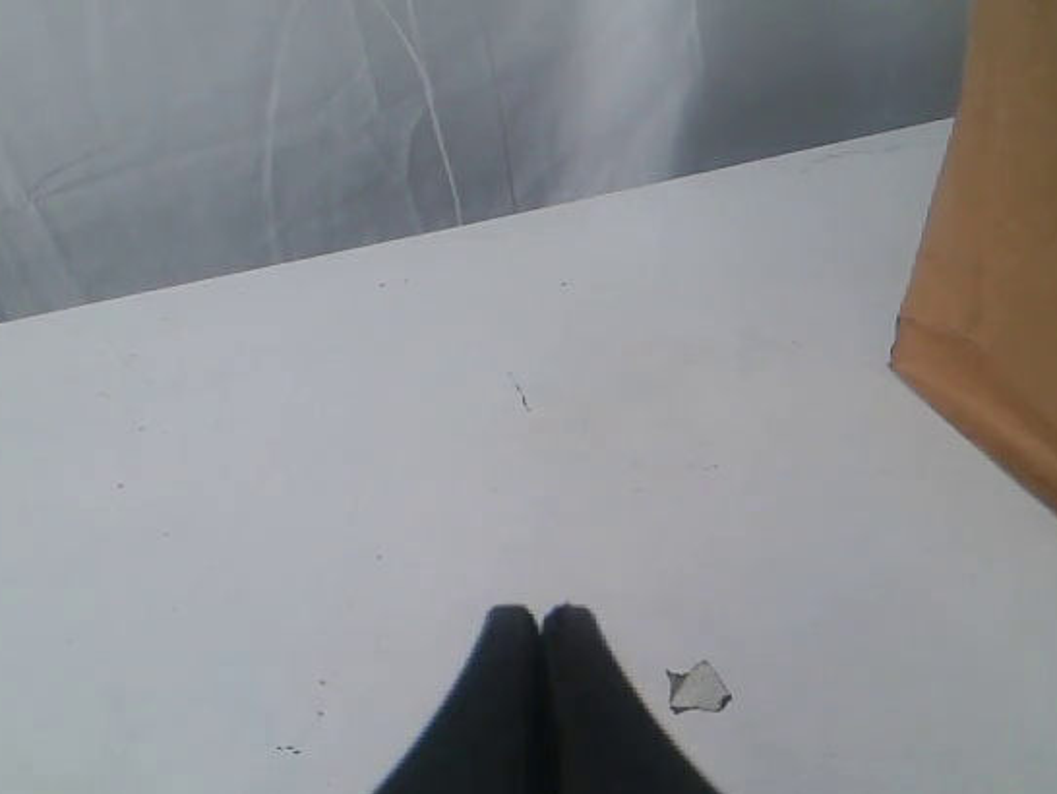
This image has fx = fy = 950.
What's the range from the camera to the small grey chip, in centimeters? Roughly is fine. -> Roughly 33 cm from the viewpoint.
What's the range from the camera to the bag, in centimeters? Roughly is fine. -> Roughly 34 cm from the viewpoint.
the small grey chip, width
Report lengths in centimeters. Roughly is fine. -> Maybe 2 cm.
